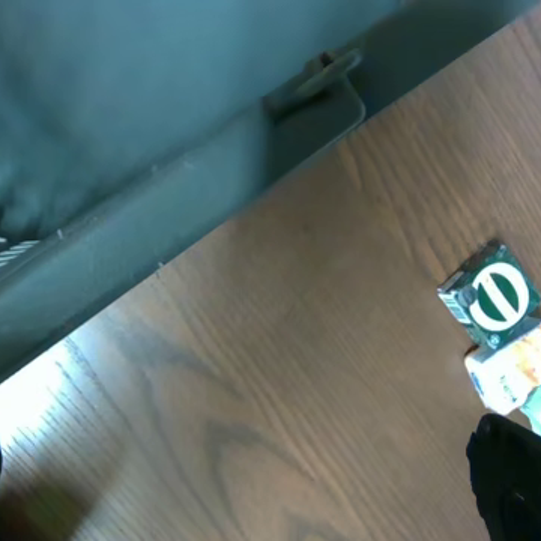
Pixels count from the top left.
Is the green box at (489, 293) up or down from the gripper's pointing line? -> down
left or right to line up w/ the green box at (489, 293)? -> right
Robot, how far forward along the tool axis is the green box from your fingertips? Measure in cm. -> 28.0 centimetres
